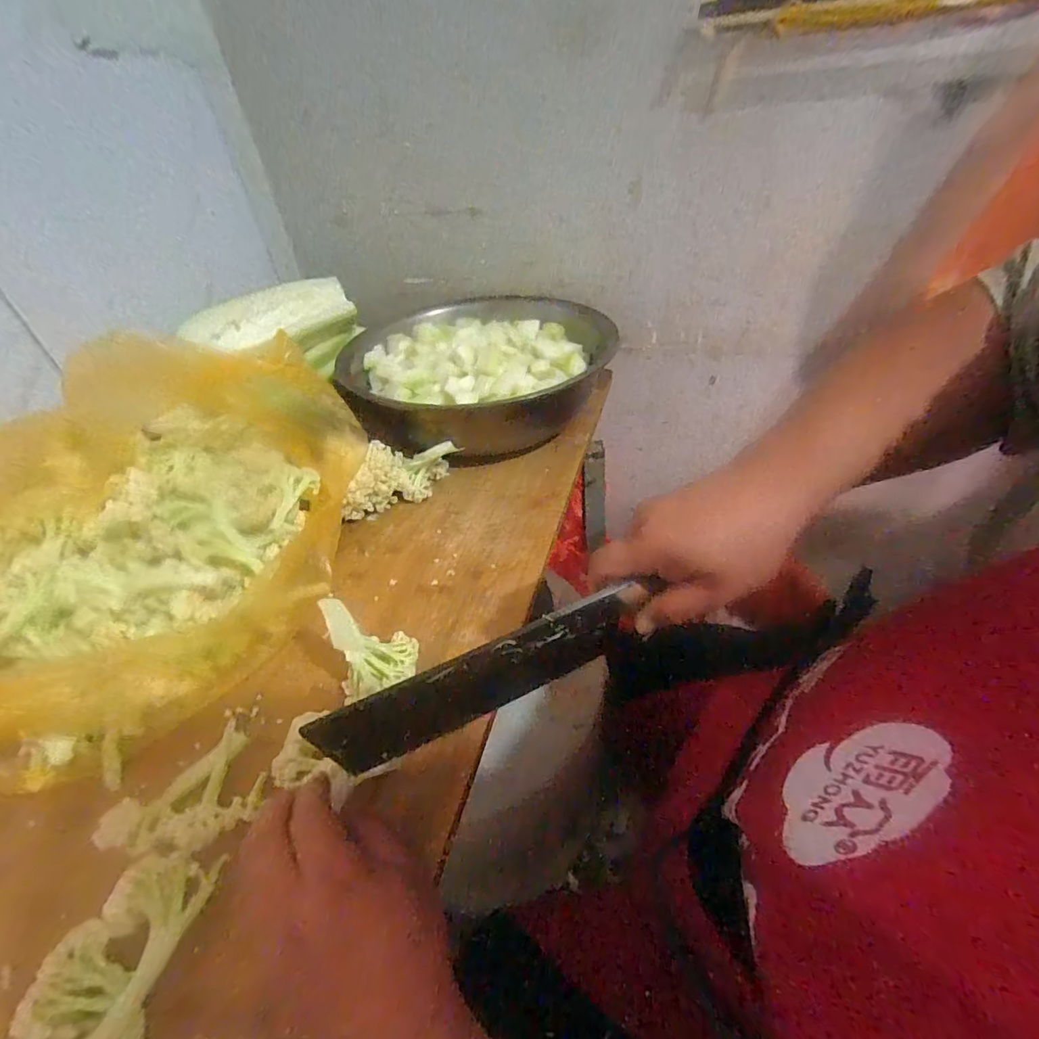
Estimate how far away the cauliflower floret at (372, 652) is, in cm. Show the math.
Opposite edges: (328, 597), (357, 700)
Real size ≈ 8.9 cm
Apparent size = √((357 − 328)² + (700 − 597)²) = 107 px
Focal length ≈ 500 px
Depth = focal length × real size ÷ apparent size = 500 × 8.9 ÷ 107 = 41.6 cm
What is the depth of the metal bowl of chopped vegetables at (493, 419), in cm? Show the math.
Opposite edges: (340, 396), (619, 334)
Real size ≈ 43.2 cm
Apparent size = √((619 − 340)² + (396 − 334)²) = 286 px
Depth = focal length × real size ÷ apparent size = 500 × 43.2 ÷ 286 = 75.5 cm
